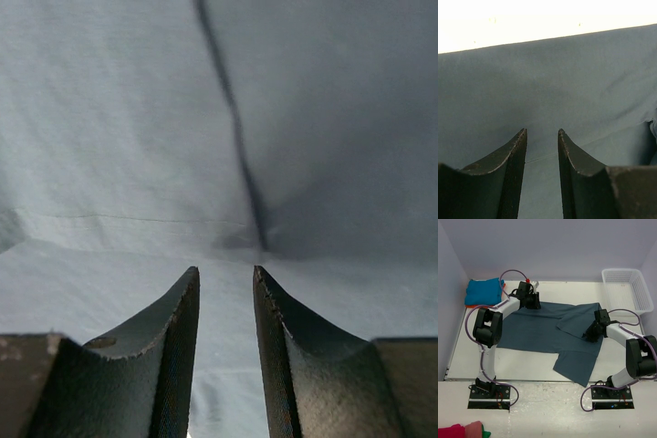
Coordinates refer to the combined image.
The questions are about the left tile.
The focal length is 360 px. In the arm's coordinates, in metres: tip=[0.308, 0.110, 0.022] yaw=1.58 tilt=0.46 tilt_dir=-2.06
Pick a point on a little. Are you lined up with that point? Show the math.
Little: at (225, 271)
Spot straight below the gripper: (237, 252)
Offset right in the picture ≈ -0.006 m
Offset up in the picture ≈ -0.014 m
Picture right, in the arm's axes = (cos(yaw), sin(yaw)) = (cos(1.58), sin(1.58)) = (-0.009, 1.000)
Picture up, in the arm's axes = (-sin(yaw), cos(yaw)) = (-1.000, -0.009)
Move = offset right · picture right + offset up · picture up = -0.006 · (-0.009, 1.000) + (-0.014) · (-1.000, -0.009) = (0.014, -0.006) m
Goal = tip + move = (0.308, 0.110) + (0.014, -0.006) = (0.322, 0.104) m
Length of the move = √(0.014² + (-0.006)²) = 0.015 m
Lined up (within 0.02 m)? 0.015 < 0.02, so yes
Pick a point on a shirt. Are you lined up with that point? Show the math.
Shirt: at (233, 137)
Spot straight below the gripper: (237, 252)
Offset right in the picture ≈ -0.002 m
Offset up in the picture ≈ 0.054 m
Picture right, in the arm's axes = (cos(yaw), sin(yaw)) = (cos(1.58), sin(1.58)) = (-0.009, 1.000)
Picture up, in the arm's axes = (-sin(yaw), cos(yaw)) = (-1.000, -0.009)
Move = offset right · picture right + offset up · picture up = -0.002 · (-0.009, 1.000) + 0.054 · (-1.000, -0.009) = (-0.054, -0.002) m
Goal = tip + move = (0.308, 0.110) + (-0.054, -0.002) = (0.254, 0.108) m
Length of the move = √((-0.054)² + (-0.002)²) = 0.054 m
Lined up (within 0.02 m)? 0.054 ≥ 0.02, so no
